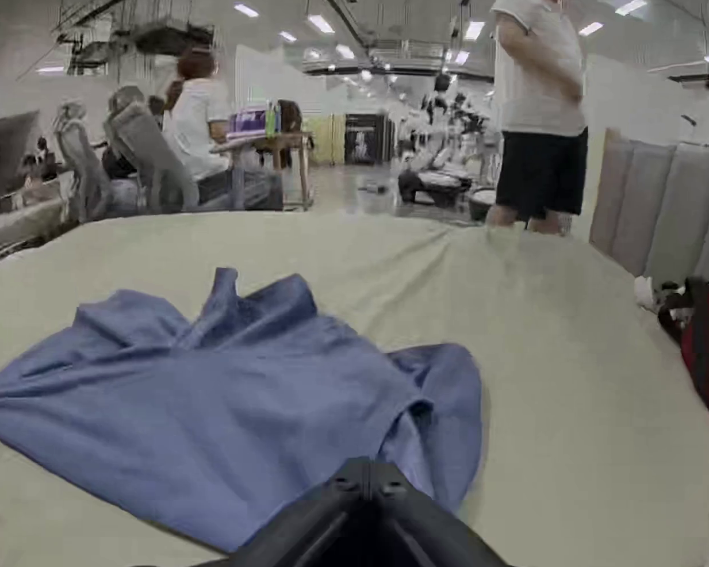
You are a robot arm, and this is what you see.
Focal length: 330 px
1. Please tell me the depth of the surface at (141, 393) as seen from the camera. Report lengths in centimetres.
approximately 27.8 cm
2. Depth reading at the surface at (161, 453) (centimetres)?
approximately 22.0 cm
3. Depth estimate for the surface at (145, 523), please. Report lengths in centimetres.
approximately 16.6 cm
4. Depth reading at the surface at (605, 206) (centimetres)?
approximately 74.8 cm
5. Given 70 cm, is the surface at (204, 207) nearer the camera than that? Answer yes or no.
no
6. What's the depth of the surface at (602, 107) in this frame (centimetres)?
approximately 201.3 cm
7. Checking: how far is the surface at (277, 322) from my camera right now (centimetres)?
approximately 38.5 cm
